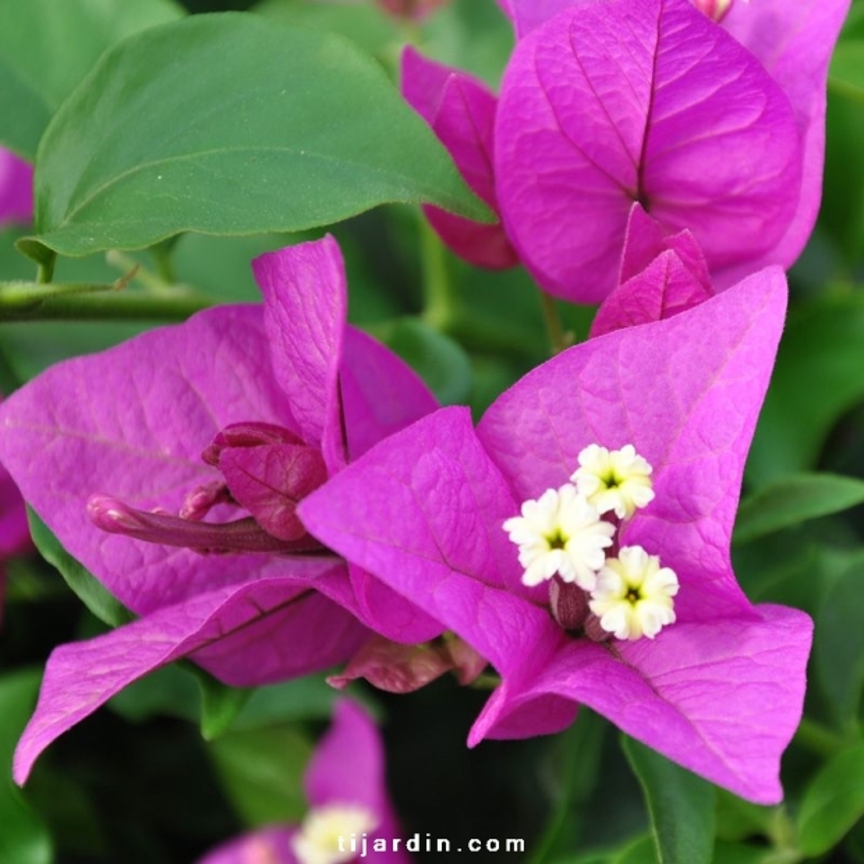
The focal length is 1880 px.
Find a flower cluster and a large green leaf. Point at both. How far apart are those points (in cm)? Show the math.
Flower cluster: at (584, 542), depth ≈ 15.7 cm
Large green leaf: at (230, 140), depth ≈ 16.8 cm
Offset across the image ≈ 4.7 cm
Depth offset = 16.8 - 15.7 = 1.1 cm
Total distance = sqrt(offset across the image^2 + depth offset^2) = sqrt(4.7^2 + 1.1^2) = 4.8 cm
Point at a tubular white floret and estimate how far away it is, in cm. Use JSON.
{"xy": [560, 538], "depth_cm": 15.8}
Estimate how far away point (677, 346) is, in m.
0.16
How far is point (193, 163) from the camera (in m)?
0.17
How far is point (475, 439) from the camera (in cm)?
16.3
